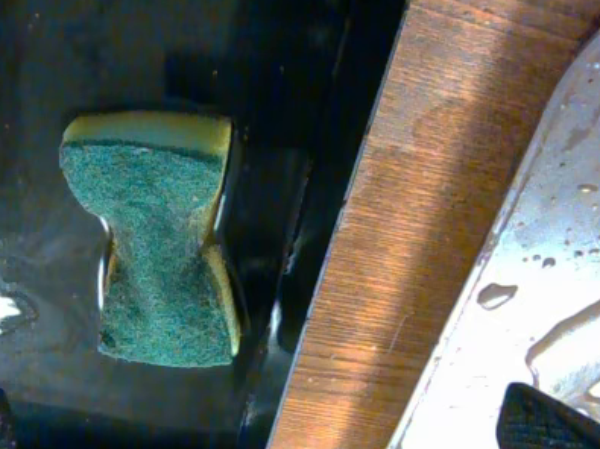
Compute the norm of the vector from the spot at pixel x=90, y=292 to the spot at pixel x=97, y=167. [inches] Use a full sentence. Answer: The spot at pixel x=90, y=292 and the spot at pixel x=97, y=167 sit about 3.0 in from each other.
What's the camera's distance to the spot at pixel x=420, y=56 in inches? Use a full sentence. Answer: Looking through the camera, the spot at pixel x=420, y=56 is about 6.8 in away.
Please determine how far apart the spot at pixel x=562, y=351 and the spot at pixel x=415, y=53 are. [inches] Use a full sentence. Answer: The distance from the spot at pixel x=562, y=351 to the spot at pixel x=415, y=53 is 5.9 in.
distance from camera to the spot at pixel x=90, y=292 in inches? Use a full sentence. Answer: The distance between the lens and the spot at pixel x=90, y=292 is 8.1 in.
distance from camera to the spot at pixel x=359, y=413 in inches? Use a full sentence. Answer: The spot at pixel x=359, y=413 lies at roughly 9.6 in from the camera.
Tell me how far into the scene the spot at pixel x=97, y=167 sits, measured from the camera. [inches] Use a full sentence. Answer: Measured from the camera, the spot at pixel x=97, y=167 is 6.0 in away.
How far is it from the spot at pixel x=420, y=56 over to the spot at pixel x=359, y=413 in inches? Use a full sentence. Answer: In the real scene, the spot at pixel x=420, y=56 and the spot at pixel x=359, y=413 are separated by 6.6 in, point to point.
